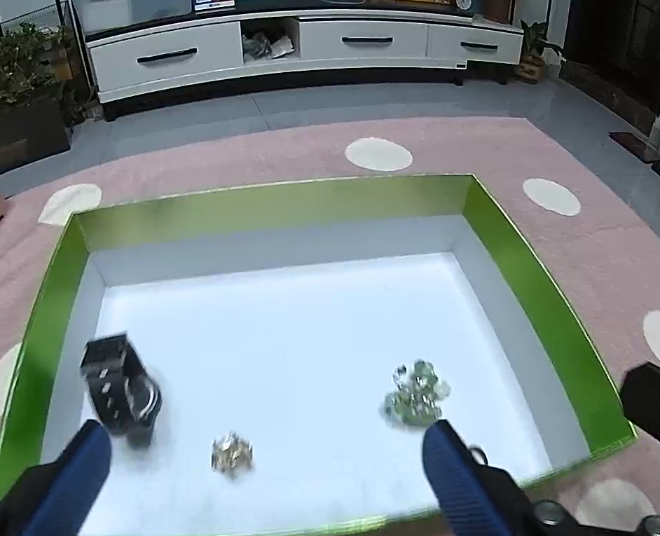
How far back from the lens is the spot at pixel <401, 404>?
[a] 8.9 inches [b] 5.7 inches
[a] 8.9 inches
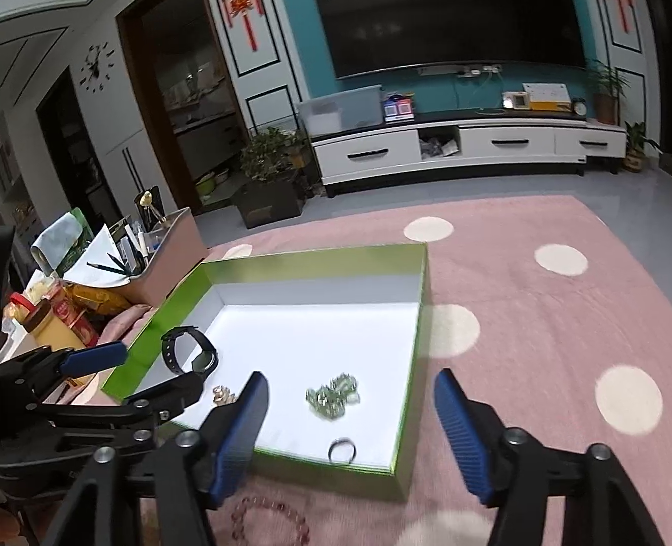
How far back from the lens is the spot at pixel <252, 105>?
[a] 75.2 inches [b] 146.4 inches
[a] 75.2 inches
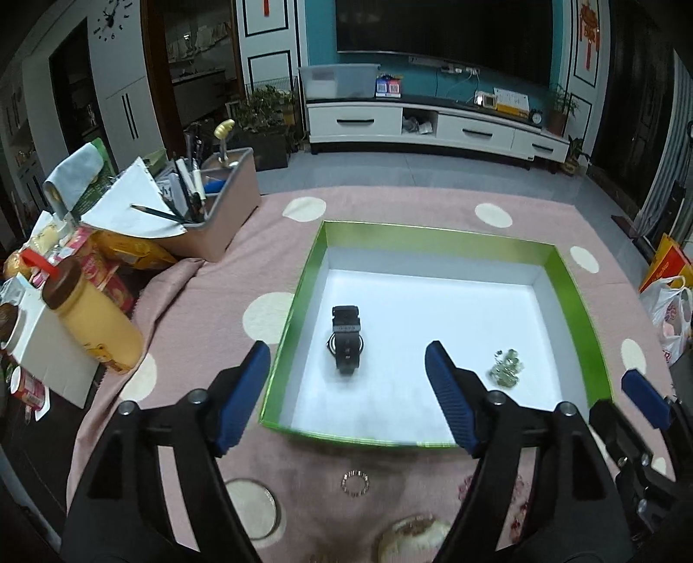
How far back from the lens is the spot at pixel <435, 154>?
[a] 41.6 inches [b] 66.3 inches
[b] 66.3 inches
